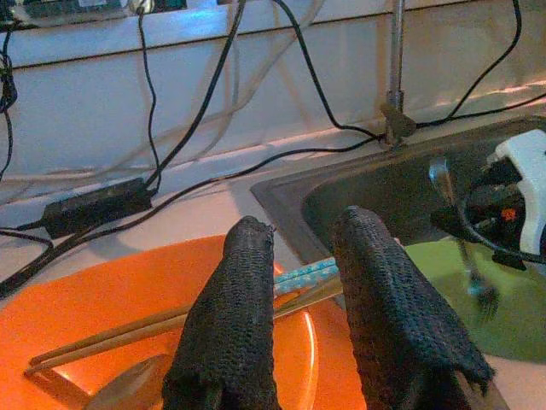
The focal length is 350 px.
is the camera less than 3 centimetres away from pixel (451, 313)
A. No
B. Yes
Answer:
A
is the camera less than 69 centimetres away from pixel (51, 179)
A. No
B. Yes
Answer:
B
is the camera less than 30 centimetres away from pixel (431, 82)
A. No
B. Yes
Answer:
A
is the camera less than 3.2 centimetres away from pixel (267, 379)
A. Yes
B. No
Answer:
B
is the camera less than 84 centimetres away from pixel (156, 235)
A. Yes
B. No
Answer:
A
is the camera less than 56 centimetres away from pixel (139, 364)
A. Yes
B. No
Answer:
A
